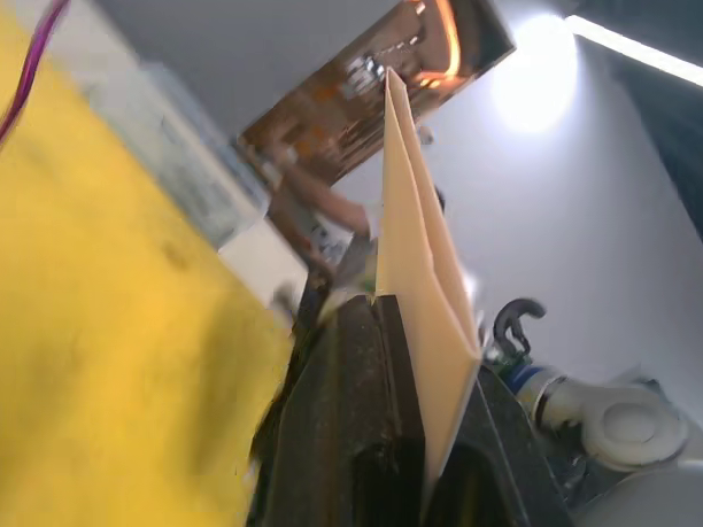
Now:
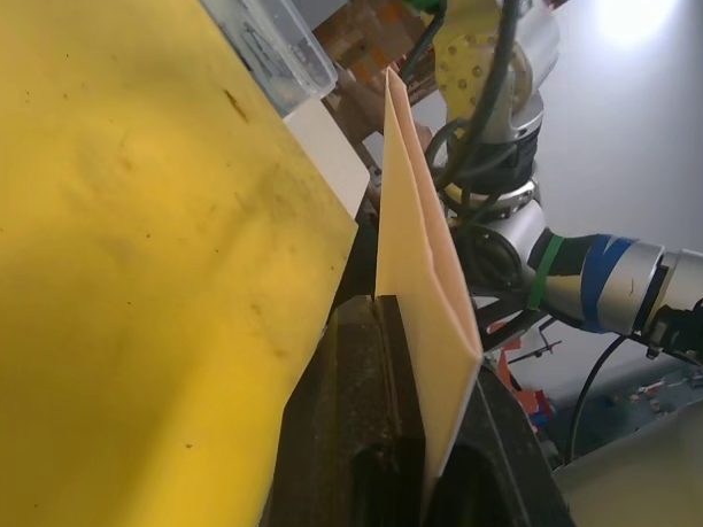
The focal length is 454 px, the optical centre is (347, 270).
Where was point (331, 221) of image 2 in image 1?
[269, 349]
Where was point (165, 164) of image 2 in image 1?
[110, 344]
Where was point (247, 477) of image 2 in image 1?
out of view
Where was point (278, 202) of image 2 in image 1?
[216, 345]
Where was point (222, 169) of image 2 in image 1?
[162, 330]
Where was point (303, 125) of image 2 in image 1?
[241, 248]
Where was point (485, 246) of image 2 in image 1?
hidden
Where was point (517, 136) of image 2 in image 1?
hidden
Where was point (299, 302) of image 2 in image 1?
[238, 444]
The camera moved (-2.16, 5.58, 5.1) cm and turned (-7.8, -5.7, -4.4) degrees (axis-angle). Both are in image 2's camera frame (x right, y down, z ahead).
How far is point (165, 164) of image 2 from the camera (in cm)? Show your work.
In image 1: (110, 344)
Lens distortion: small
With the camera's turn undone = (110, 344) rotated by (7.8, 5.7, 4.4) degrees = (164, 264)
Shift in y = 264 - 164 = 100 px
Pixels from centre = 264 - 270 = -6 px
Depth = (focal length × move down - pixels from centre × move ahead) / shift = (454 × 5.58 - (-6) × 5.1) / 100 = (2533.32 - (-30.6)) / 100 = 2563.92 / 100 = 25.6 cm
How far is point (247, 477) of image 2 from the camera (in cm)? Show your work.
In image 1: out of view, so can't triangulate
Depth by eye ≈ 19.6 cm
